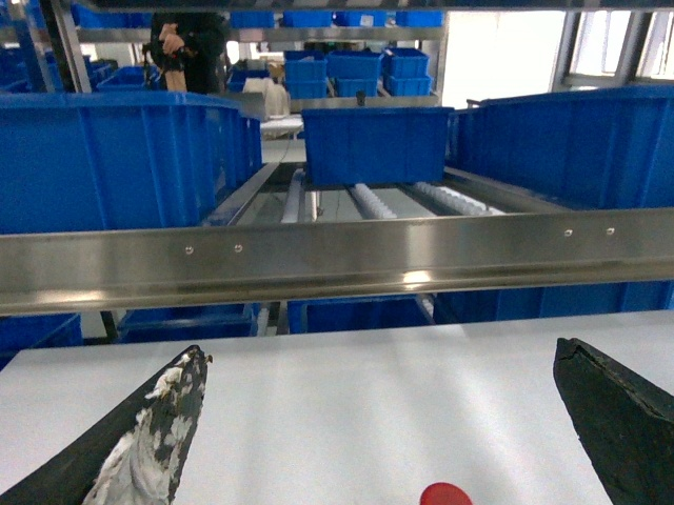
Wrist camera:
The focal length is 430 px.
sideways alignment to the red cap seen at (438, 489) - 6cm right.
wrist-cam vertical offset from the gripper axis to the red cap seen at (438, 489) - 22cm down.
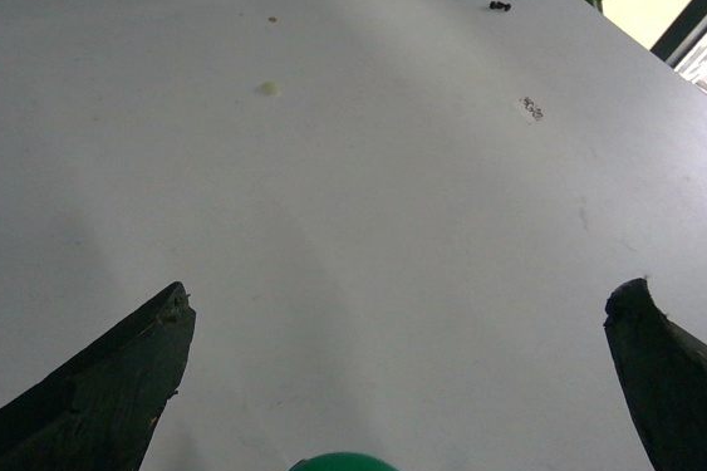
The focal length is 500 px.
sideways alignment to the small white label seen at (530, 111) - 10cm right.
